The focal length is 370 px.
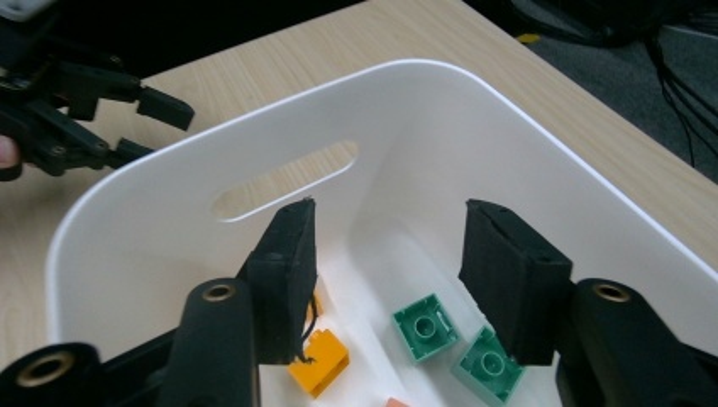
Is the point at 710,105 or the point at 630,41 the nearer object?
the point at 710,105

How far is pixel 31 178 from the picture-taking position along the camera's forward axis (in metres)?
0.325

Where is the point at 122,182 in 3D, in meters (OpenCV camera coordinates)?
(-0.090, -0.008, 0.140)

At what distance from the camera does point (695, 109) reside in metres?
1.209

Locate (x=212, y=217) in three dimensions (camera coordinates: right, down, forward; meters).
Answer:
(-0.073, 0.008, 0.183)

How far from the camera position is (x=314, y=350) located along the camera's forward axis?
0.208 meters

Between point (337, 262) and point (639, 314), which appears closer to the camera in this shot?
point (639, 314)

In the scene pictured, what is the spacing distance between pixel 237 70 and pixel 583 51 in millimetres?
1452

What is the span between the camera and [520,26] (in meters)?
1.404

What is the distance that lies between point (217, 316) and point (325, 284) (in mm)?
206

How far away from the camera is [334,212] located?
0.784 ft

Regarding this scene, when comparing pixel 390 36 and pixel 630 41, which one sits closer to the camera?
pixel 390 36

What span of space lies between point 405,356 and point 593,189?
0.507ft

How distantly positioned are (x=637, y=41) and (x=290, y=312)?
5.968 ft

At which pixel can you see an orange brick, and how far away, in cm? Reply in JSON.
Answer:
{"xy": [319, 360], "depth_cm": 20.5}

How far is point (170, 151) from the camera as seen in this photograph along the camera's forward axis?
0.144 m

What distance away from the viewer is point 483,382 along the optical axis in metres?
0.208

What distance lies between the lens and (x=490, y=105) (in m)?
0.163
